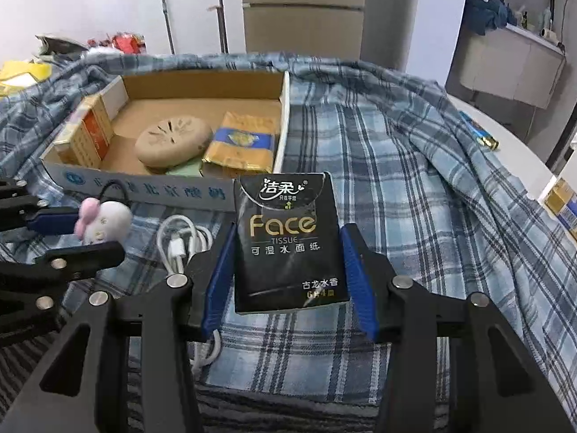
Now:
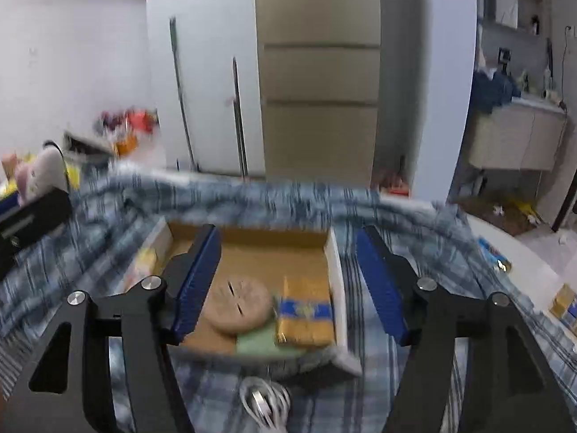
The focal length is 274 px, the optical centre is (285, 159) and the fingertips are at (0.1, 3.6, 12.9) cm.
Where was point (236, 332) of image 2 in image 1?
[166, 166]
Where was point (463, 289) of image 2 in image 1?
[438, 141]
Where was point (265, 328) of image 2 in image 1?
[195, 161]
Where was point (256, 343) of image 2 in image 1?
[181, 172]
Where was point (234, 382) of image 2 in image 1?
[155, 223]
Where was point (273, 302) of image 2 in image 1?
[209, 135]
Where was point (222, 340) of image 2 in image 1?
[149, 173]
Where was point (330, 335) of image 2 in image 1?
[267, 165]
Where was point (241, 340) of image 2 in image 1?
[169, 173]
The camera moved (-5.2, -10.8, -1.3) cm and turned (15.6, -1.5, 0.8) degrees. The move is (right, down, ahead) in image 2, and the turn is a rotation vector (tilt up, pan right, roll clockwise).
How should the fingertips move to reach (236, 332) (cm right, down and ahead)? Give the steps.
Same point in image 1: (166, 166)
Lens distortion: too large to triangulate
Depth by eye ≈ 23.4 cm
Right of the camera ≈ -5.0 cm
Down from the camera ≈ 17.6 cm
From the fingertips = (right, down, depth) − fingertips = (-5.0, 17.6, 23.4) − (0.1, 3.6, 12.9) = (-5.1, 14.0, 10.5) cm
Between the fingers? no
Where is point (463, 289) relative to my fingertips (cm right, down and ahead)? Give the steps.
Same point in image 1: (438, 141)
Lens distortion: too large to triangulate
Depth by eye ≈ 24.3 cm
Right of the camera ≈ 20.8 cm
Down from the camera ≈ 15.3 cm
From the fingertips = (right, down, depth) − fingertips = (20.8, 15.3, 24.3) − (0.1, 3.6, 12.9) = (20.7, 11.7, 11.4) cm
Between the fingers? no
